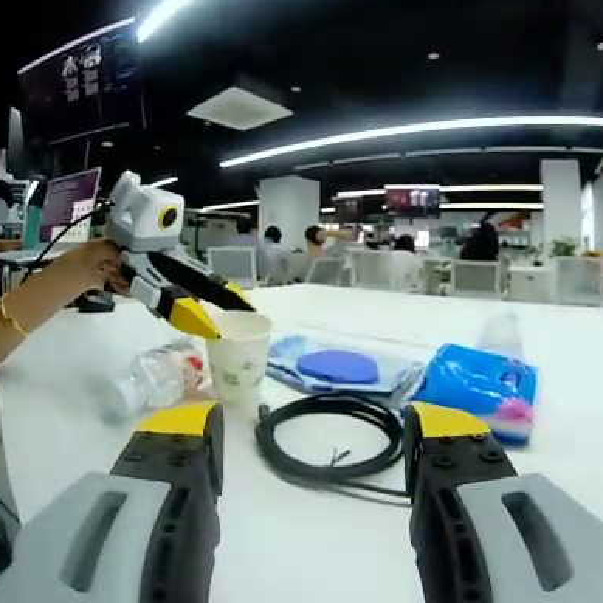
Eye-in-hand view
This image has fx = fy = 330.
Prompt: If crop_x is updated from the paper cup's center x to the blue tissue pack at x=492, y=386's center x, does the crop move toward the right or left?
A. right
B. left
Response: A. right

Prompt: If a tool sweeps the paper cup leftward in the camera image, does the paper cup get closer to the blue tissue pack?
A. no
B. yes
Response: A. no

